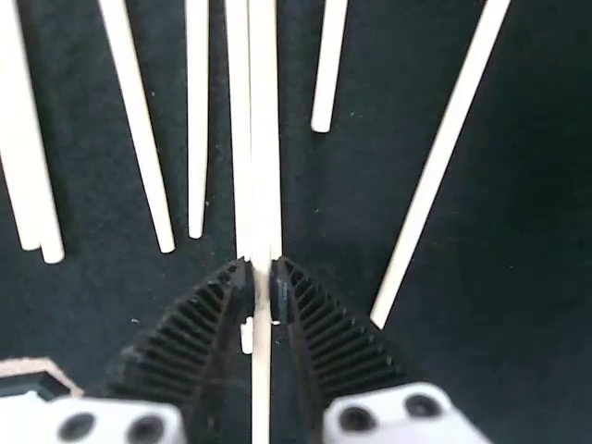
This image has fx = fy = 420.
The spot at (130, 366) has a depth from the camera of 8.8 cm.
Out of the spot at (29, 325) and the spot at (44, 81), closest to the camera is the spot at (44, 81).
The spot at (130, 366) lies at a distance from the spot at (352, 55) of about 10.2 cm.
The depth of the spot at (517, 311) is 16.3 cm.
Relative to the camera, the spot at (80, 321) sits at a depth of 15.3 cm.
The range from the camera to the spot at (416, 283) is 15.6 cm.
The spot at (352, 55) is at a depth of 12.6 cm.
